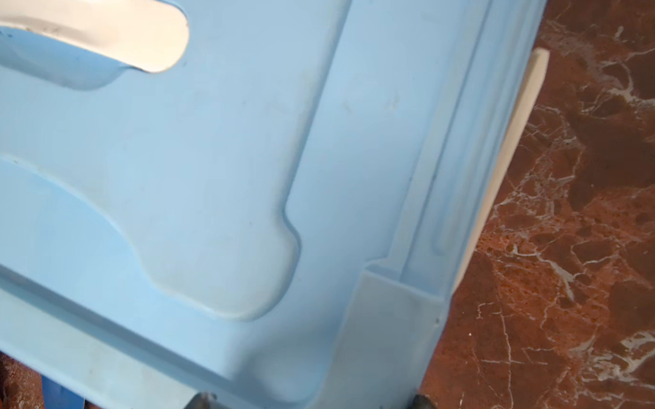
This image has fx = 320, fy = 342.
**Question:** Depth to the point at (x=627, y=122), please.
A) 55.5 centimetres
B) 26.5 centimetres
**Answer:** B

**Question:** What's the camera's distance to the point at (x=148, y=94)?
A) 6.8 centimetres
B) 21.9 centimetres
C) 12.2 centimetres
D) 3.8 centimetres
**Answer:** C

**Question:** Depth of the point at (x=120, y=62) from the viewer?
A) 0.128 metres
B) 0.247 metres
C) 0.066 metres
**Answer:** A

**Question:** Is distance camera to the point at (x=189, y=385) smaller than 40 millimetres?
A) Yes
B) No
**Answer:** B

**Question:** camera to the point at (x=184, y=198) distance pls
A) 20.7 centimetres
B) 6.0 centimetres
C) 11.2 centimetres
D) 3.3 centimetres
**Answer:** C

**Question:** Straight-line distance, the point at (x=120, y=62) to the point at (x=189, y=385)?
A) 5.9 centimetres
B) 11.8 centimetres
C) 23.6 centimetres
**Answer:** B

